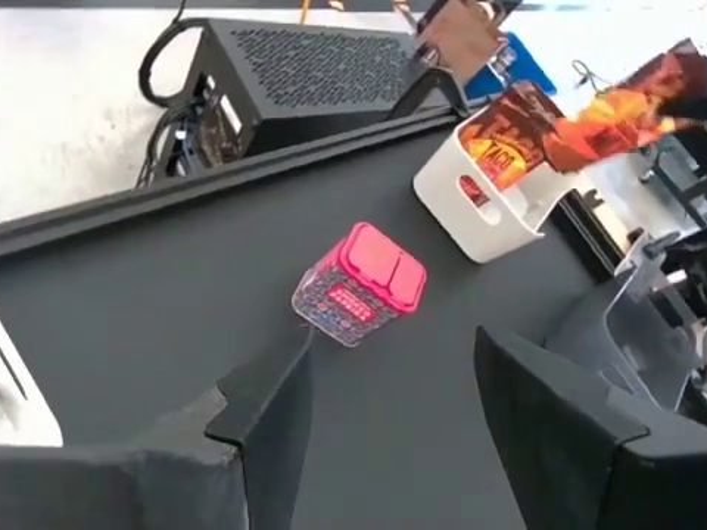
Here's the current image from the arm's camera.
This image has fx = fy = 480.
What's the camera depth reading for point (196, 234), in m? 0.36
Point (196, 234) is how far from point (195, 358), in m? 0.10
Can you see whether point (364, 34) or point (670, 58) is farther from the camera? point (364, 34)
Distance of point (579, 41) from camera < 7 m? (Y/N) Y.
